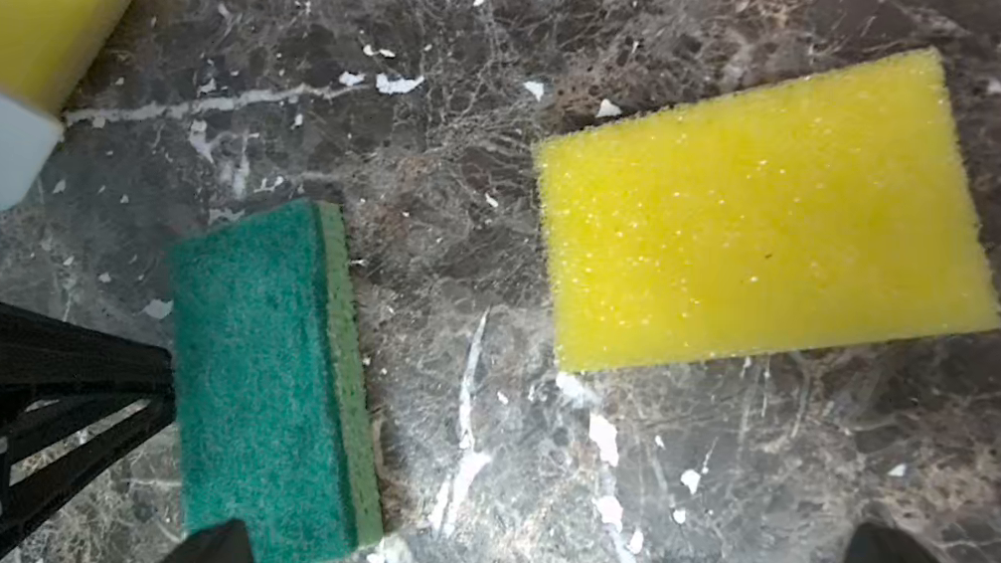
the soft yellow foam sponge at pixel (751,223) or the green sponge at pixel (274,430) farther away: green sponge
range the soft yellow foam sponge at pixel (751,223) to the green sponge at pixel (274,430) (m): 0.17
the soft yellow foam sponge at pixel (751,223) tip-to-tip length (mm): 112
